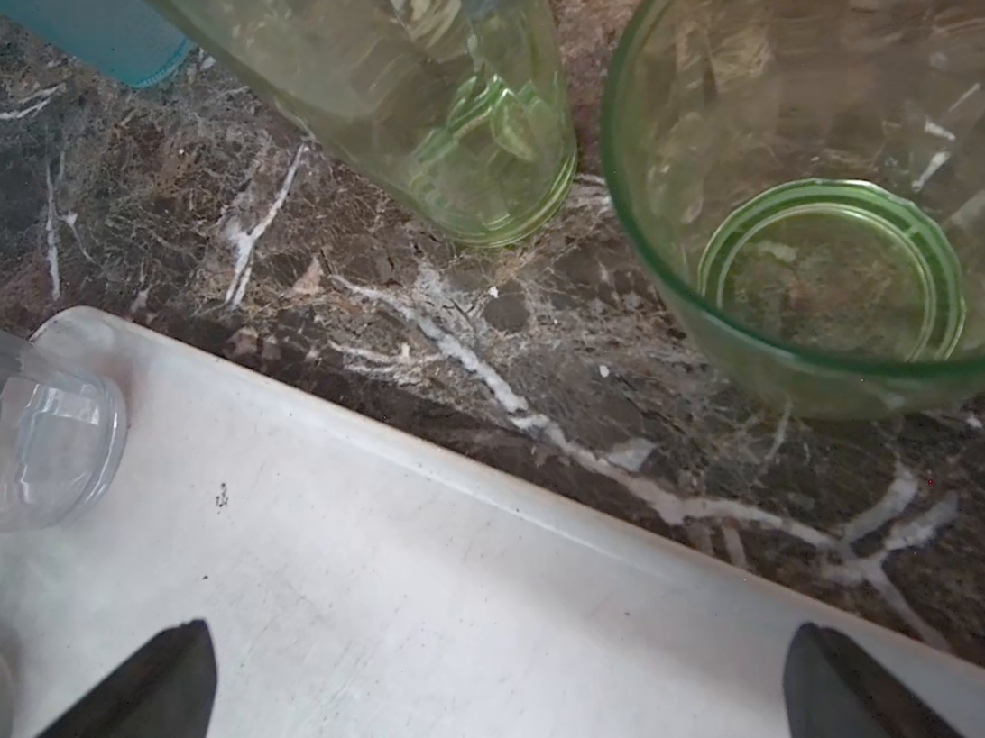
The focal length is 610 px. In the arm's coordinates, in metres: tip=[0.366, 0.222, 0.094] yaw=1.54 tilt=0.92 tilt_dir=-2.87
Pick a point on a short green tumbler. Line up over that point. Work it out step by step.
Short green tumbler: pixel (950, 38)
Going straight down, the gripper lands at: (601, 631)
Error right in the picture ~ 0.088 m
Error up in the picture ~ 0.102 m
Picture right, in the arm's axes = (cos(yaw), sin(yaw)) = (cos(1.54), sin(1.54)) = (0.031, 1.000)
Picture up, in the arm's axes = (-sin(yaw), cos(yaw)) = (-1.000, 0.031)
Move = error right * picture right + error up * picture up = 0.088 * (0.031, 1.000) + 0.102 * (-1.000, 0.031) = (-0.099, 0.091) m
Target = tip + move = (0.366, 0.222) + (-0.099, 0.091) = (0.267, 0.313) m
Length of the move = sqrt((-0.099)**2 + 0.091**2) = 0.134 m
Lined up before the move (within 0.02 m)? 0.134 >= 0.02, so no
